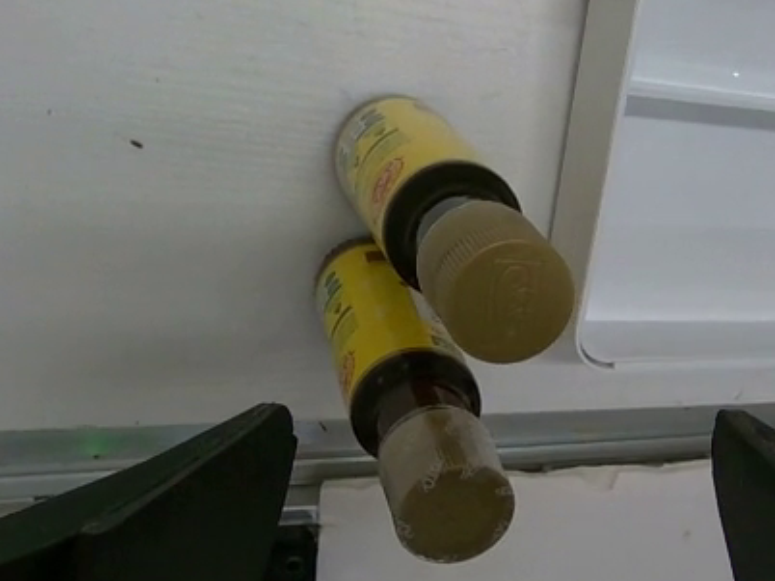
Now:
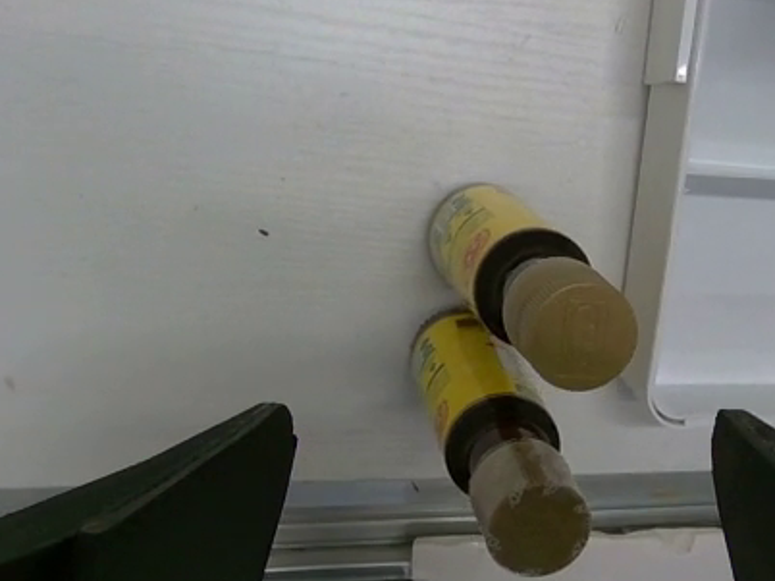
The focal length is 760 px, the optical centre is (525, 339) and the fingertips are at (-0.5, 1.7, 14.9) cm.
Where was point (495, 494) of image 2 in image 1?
[407, 475]
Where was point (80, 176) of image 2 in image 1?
out of view
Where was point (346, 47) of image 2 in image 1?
out of view
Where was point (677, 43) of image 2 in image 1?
out of view
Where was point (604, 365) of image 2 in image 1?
[535, 335]
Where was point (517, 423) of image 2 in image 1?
[433, 382]
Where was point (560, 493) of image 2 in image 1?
[480, 474]
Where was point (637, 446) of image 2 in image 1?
[558, 384]
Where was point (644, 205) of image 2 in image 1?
[579, 128]
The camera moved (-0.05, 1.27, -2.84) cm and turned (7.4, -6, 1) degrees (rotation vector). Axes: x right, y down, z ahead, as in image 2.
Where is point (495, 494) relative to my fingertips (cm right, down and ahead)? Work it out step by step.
Match in image 1: (407, 475)
Lens distortion: small
With the camera's turn undone = (407, 475) rotated by (-7.4, 6, -1) degrees = (488, 579)
Parallax in y = 579 − 494 = 85 px
Pixels from centre = 579 − 339 = 240 px
Depth = (focal length × move down − pixels from centre × move ahead) / parallax = (760 × 1.27 − 240 × (-2.84)) / 85 = (965.2 − (-681.6)) / 85 = 1646.8 / 85 = 19.4 cm
Right of the camera = (x − centre x) × depth / focal length = (495 − 525) × 19.4 / 760 = -0.8 cm
Down from the camera = (y − centre y) × depth / focal length = (494 − 339) × 19.4 / 760 = 4.0 cm
Offset = (right, down, depth) − fingertips = (-0.8, 4.0, 19.4) − (-0.5, 1.7, 14.9) = (-0.3, 2.3, 4.5) cm
Between the fingers? no
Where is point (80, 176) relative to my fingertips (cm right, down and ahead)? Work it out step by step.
Match in image 1: out of view, so can't triangulate
Estimated depth ≈ 28.2 cm
Right of the camera ≈ -16.7 cm
Down from the camera ≈ -6.1 cm
Offset = (right, down, depth) − fingertips = (-16.7, -6.1, 28.2) − (-0.5, 1.7, 14.9) = (-16.2, -7.8, 13.3) cm
Between the fingers? no
